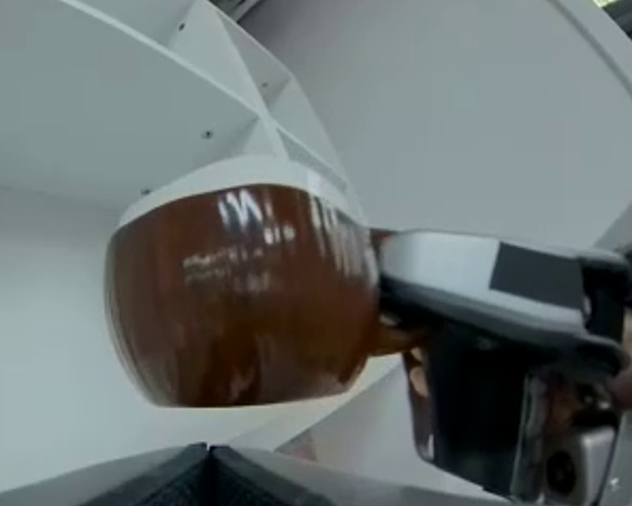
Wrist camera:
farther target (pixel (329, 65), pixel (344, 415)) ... Pixel (329, 65)
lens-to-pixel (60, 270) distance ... 297 mm
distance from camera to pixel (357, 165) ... 1002 mm
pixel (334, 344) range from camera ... 92 mm
